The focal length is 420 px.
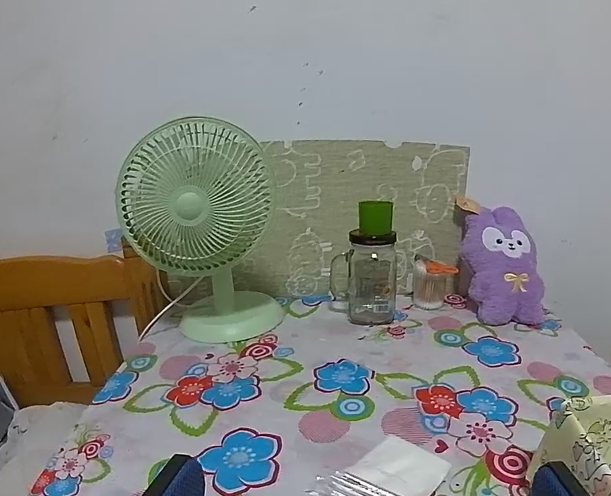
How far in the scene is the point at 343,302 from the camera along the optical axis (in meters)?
0.724

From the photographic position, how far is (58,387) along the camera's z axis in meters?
0.810

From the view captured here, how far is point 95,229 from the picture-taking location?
0.755m

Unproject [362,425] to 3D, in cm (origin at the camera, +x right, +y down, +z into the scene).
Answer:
(5.5, 17.8, 38.8)

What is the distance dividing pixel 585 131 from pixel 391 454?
2.385 feet

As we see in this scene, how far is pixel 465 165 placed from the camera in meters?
0.704

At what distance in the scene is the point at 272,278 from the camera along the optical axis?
30.29 inches

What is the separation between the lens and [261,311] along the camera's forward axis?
25.67 inches

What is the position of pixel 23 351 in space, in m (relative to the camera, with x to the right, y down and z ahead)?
(-0.671, 0.191, 0.787)

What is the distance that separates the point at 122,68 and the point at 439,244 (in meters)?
0.689

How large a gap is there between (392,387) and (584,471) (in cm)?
27.4

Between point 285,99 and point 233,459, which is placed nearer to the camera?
point 233,459

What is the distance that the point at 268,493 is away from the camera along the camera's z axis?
0.997 ft

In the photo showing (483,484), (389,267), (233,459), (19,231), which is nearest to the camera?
(483,484)

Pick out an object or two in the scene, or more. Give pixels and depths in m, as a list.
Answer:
- green desk fan (198, 229): 0.517 m
- purple plush bear (501, 266): 0.617 m
- floral table (296, 404): 0.433 m
- white folded cloth (403, 465): 0.295 m

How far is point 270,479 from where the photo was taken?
1.050ft

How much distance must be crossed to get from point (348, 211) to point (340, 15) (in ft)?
1.193

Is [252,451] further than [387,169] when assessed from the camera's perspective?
No
